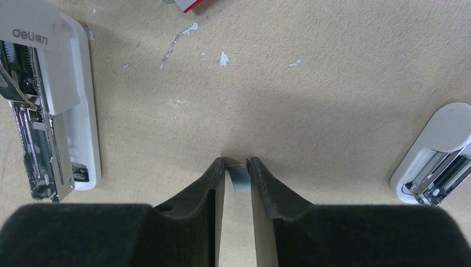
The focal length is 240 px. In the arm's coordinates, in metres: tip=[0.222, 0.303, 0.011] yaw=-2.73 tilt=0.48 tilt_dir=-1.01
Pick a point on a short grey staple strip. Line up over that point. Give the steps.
Short grey staple strip: at (240, 179)
Spot straight below the gripper: (237, 160)
Offset right in the picture ≈ 0.001 m
Offset up in the picture ≈ -0.012 m
Picture right, in the arm's axes = (cos(yaw), sin(yaw)) = (cos(-2.73), sin(-2.73)) = (-0.916, -0.400)
Picture up, in the arm's axes = (-sin(yaw), cos(yaw)) = (0.400, -0.916)
Move = offset right · picture right + offset up · picture up = 0.001 · (-0.916, -0.400) + (-0.012) · (0.400, -0.916) = (-0.006, 0.011) m
Target = tip + move = (0.222, 0.303) + (-0.006, 0.011) = (0.216, 0.314) m
Distance to move = √((-0.006)² + 0.011²) = 0.013 m
Lined up before the move (within 0.02 m)? 0.013 < 0.02, so yes
